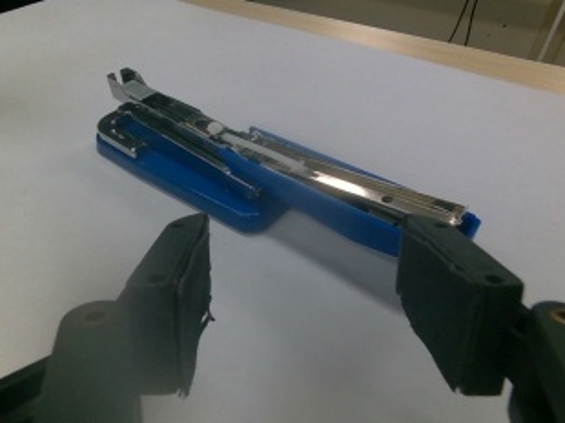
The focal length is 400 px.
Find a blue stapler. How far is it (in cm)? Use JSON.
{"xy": [245, 175], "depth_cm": 18.7}
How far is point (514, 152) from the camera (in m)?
0.226
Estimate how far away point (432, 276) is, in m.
0.082
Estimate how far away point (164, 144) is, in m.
0.217
